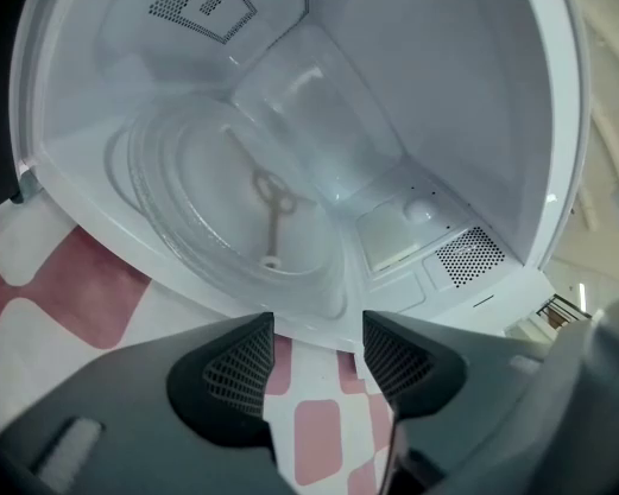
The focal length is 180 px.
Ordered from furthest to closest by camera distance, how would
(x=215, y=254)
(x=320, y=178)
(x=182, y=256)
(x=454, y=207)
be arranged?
(x=320, y=178) > (x=454, y=207) > (x=215, y=254) > (x=182, y=256)

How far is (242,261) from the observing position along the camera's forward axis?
11.8 centimetres

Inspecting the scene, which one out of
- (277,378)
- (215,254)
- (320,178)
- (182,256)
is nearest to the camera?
(182,256)

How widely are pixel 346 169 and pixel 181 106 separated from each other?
261mm

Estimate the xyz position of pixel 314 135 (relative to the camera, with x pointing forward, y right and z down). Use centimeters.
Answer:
(26.2, 0.6, -18.5)

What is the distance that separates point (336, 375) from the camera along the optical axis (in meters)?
0.190

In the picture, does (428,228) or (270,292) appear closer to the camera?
(270,292)

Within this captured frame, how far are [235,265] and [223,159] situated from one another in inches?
4.26

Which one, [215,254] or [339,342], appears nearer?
[215,254]

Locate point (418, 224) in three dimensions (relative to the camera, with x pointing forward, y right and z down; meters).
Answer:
(0.195, 0.134, -0.026)

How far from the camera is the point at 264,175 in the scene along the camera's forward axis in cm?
19.5

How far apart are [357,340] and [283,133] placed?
0.309m

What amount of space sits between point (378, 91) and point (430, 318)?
0.964 ft

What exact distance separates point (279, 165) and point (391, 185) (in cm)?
18.0

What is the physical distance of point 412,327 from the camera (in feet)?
0.223

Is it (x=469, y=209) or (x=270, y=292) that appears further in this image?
(x=469, y=209)

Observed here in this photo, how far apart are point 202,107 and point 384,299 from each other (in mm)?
288

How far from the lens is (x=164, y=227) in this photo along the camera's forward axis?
0.080 meters

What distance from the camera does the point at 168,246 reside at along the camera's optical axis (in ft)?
0.264

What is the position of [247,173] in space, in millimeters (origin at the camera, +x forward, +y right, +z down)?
(171, -65, -75)

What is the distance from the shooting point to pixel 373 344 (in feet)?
0.286

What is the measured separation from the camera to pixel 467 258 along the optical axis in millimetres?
138

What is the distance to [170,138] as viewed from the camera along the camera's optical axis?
103 mm
